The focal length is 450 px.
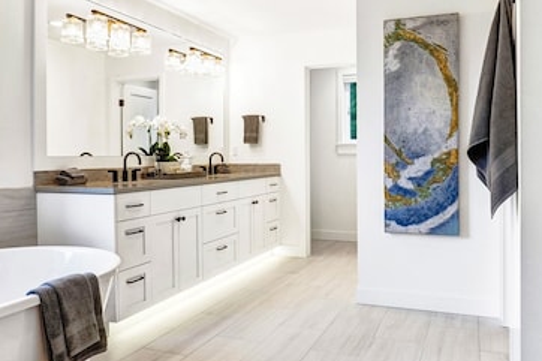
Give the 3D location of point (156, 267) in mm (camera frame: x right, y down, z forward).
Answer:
(-755, 571, 3126)

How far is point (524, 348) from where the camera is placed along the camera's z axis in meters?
1.79

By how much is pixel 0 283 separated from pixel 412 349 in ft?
7.39

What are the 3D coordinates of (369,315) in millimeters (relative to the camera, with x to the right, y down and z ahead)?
(675, 911, 3116)

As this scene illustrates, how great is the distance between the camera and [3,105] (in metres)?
2.79

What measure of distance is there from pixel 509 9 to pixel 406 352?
6.10ft

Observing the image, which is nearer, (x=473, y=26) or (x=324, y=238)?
(x=473, y=26)

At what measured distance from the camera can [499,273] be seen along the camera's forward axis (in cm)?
293

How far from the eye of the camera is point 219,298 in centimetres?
359

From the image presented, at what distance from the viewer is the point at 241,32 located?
488cm

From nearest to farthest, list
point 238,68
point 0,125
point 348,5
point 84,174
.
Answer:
1. point 0,125
2. point 84,174
3. point 348,5
4. point 238,68

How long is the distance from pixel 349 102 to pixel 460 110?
2.69 m

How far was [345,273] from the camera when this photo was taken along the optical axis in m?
4.21

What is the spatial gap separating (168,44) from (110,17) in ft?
2.59

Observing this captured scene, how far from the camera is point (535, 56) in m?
1.72

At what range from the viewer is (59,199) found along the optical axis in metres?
2.93

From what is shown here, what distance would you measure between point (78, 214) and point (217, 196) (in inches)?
47.2

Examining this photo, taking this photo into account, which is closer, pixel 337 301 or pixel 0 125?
pixel 0 125

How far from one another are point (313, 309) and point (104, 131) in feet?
6.85

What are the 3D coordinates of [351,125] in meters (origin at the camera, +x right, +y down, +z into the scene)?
(1.02, -0.71, 5.62)

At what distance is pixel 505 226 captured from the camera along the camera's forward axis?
2.63 metres

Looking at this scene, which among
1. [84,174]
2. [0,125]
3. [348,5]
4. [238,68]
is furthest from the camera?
[238,68]

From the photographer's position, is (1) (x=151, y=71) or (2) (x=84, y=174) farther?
(1) (x=151, y=71)
